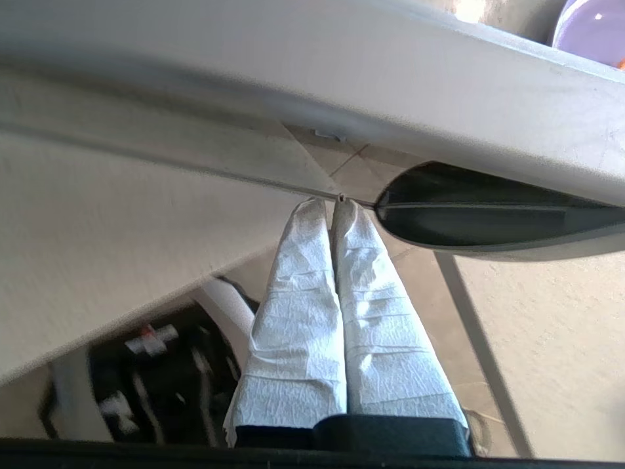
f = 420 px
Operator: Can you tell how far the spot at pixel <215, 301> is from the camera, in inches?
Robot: Approx. 39 inches.
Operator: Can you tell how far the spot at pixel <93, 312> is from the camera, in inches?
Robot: Approx. 13 inches.
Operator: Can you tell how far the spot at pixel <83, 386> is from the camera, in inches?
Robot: Approx. 37 inches.
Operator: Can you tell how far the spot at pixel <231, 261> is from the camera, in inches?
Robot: Approx. 14 inches.
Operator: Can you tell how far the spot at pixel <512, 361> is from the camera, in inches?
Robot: Approx. 18 inches.
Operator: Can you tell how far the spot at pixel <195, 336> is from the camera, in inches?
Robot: Approx. 39 inches.
